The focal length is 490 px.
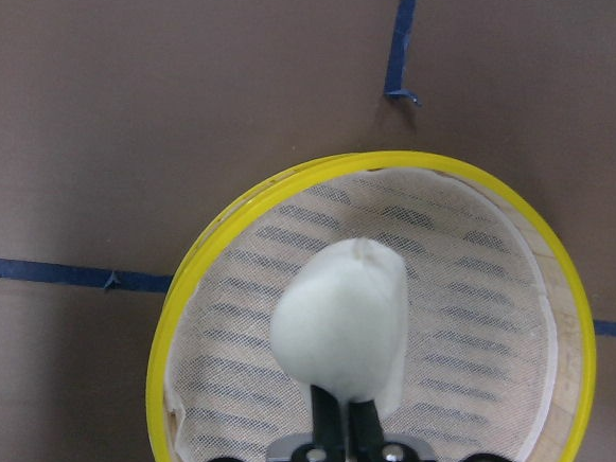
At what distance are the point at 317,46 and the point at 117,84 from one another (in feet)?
0.35

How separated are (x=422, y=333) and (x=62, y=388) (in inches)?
7.68

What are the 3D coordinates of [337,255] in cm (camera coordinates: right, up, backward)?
(1.0, -0.9, -16.9)

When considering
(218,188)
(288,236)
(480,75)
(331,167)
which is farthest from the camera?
(480,75)

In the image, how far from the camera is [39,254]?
251 mm

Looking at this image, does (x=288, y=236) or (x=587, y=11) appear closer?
(x=288, y=236)

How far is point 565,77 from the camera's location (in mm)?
302

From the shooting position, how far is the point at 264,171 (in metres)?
0.27

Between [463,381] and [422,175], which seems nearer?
[422,175]

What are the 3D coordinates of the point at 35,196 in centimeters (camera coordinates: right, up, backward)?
(-13.8, 1.8, -24.8)

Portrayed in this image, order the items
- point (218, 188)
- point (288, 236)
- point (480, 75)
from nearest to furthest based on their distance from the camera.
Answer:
point (288, 236) < point (218, 188) < point (480, 75)

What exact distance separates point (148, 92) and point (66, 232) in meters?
0.08

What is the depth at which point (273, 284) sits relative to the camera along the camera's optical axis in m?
0.25

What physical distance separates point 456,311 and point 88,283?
0.20 metres

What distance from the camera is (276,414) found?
0.823ft

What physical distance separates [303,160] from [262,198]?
0.227 ft

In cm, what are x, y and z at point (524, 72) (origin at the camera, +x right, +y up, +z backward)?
(12.9, 9.4, -29.6)

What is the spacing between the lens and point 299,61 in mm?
269

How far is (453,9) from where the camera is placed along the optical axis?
28.4 centimetres

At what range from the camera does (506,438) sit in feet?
0.91

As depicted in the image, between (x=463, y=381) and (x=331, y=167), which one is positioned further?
(x=463, y=381)

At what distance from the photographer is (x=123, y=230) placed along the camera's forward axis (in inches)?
10.15

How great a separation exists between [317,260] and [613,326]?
0.828 ft
